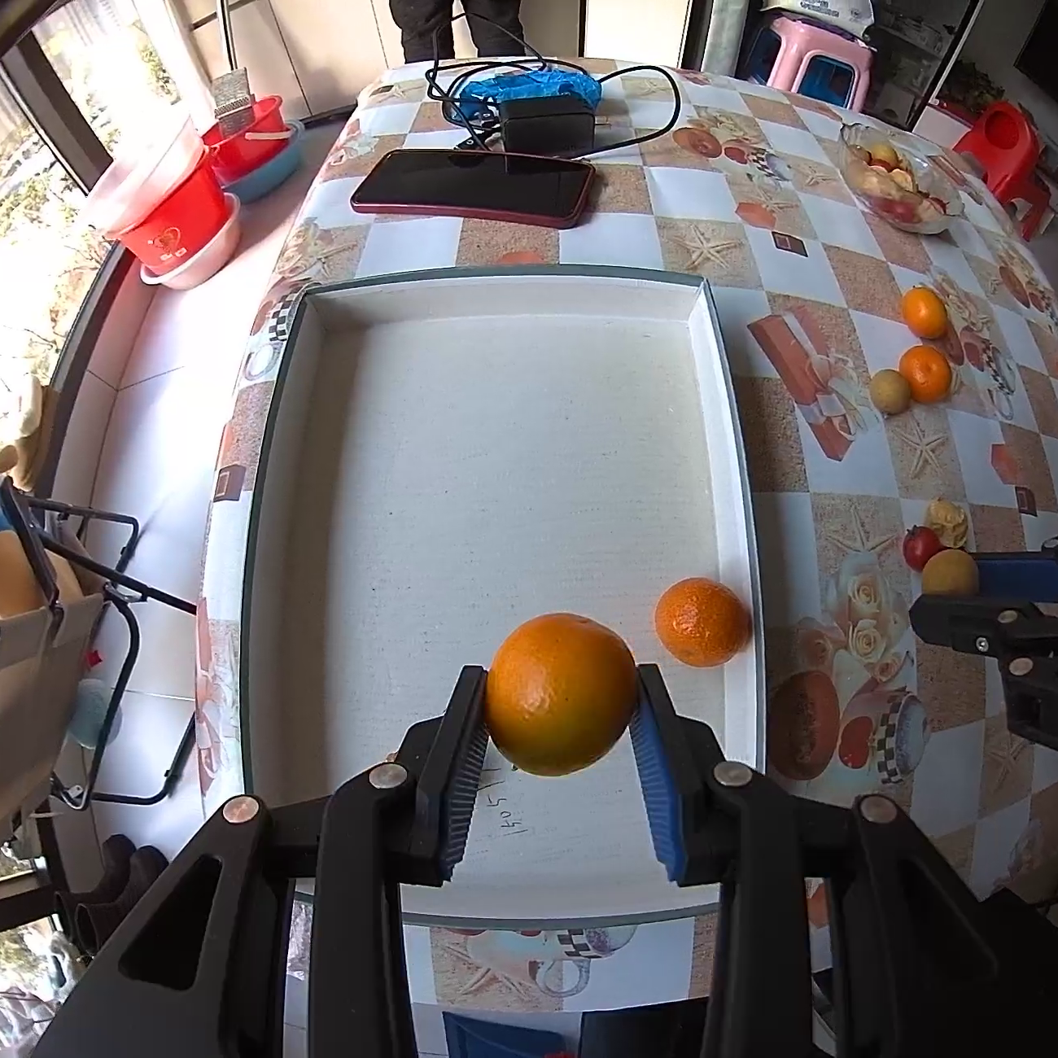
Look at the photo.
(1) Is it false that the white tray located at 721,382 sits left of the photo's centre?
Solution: Yes.
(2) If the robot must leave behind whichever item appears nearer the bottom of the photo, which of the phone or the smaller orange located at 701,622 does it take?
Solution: The phone.
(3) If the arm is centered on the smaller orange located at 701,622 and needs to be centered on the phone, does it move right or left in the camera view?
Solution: Left.
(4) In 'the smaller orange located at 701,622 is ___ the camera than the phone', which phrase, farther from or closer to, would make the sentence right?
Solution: Closer to.
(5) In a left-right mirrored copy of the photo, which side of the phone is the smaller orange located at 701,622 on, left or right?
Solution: Left.
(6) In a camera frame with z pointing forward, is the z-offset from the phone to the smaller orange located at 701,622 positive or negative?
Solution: Negative.
